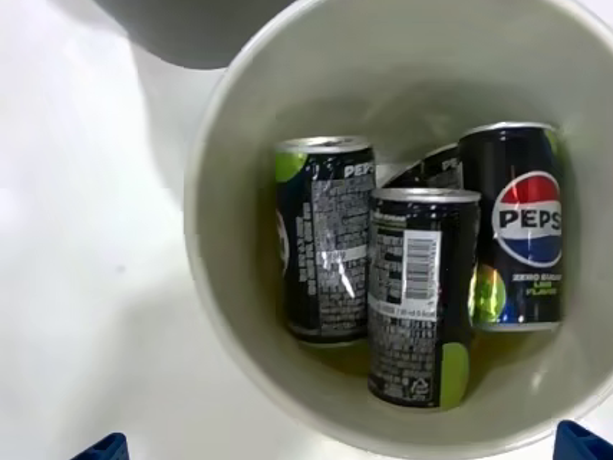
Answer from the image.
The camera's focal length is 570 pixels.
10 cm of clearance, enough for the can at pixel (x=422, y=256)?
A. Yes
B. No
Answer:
A
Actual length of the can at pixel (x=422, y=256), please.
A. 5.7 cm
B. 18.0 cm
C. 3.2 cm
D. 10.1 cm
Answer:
D
